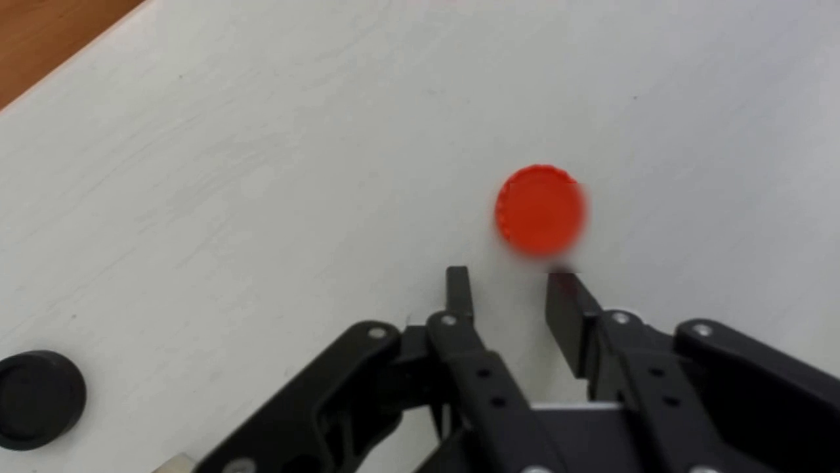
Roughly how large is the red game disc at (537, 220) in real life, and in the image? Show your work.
Real span ≈ 3.3 cm
Edges: (529, 256), (552, 165)
Span in pixels = √((552 - 529)² + (256 - 165)²) = 94 px
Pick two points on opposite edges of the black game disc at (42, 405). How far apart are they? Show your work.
Real span ≈ 3.0 cm
Edges: (42, 351), (42, 445)
Span in pixels = 445 - 351 = 94 px
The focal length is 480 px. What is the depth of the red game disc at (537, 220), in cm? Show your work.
Depth = focal length × real span / span in pixels = 480 × 3.3 / 94 = 16.9 cm
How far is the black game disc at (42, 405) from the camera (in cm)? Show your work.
Depth = focal length × real span / span in pixels = 480 × 3.0 / 94 = 15.3 cm
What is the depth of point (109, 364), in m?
0.165
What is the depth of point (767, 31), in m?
0.180
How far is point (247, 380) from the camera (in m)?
0.167
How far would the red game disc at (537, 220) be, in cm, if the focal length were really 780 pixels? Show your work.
Depth = focal length × real span / span in pixels = 780 × 3.3 / 94 = 27.4 cm
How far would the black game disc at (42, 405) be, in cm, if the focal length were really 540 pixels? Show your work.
Depth = focal length × real span / span in pixels = 540 × 3.0 / 94 = 17.2 cm
